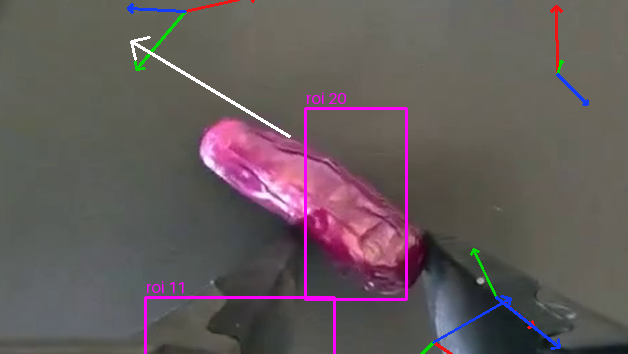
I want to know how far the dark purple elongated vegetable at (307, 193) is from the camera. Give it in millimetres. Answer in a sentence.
I'd estimate 95 millimeters.
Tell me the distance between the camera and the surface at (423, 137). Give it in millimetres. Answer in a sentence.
It's about 113 millimeters away.
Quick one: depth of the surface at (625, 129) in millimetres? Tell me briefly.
Somewhere near 125 millimeters.
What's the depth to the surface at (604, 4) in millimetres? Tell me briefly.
Close to 120 millimeters.
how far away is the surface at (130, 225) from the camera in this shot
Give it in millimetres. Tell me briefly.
Looks like 102 millimeters.
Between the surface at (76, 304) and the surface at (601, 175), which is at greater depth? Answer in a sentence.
The surface at (601, 175) is more distant.
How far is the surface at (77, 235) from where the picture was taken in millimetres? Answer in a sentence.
The surface at (77, 235) sits about 100 millimeters away.
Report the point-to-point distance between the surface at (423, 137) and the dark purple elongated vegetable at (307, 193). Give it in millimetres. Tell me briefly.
Close to 38 millimeters.
